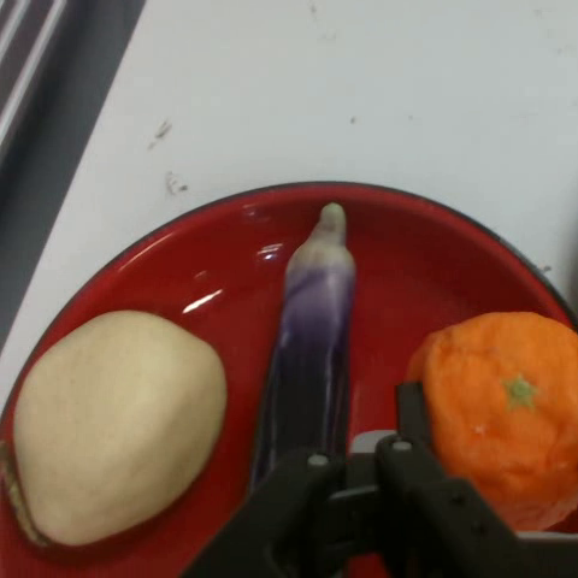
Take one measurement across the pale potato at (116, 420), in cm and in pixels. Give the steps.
Physical size ≈ 9.0 cm
Edge pixels: (55, 543), (166, 320)
Size in pixels = sqrt((166 - 55)^2 + (543 - 320)^2) = 249 px
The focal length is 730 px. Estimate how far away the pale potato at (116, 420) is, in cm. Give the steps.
Distance from the camera = focal length * physical size / size in pixels = 730 * 9.0 / 249 = 26.4 cm
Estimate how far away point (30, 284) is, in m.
0.362
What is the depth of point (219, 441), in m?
0.312
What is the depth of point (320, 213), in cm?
31.5
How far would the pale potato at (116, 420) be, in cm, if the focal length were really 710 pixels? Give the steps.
Distance from the camera = focal length * physical size / size in pixels = 710 * 9.0 / 249 = 25.7 cm
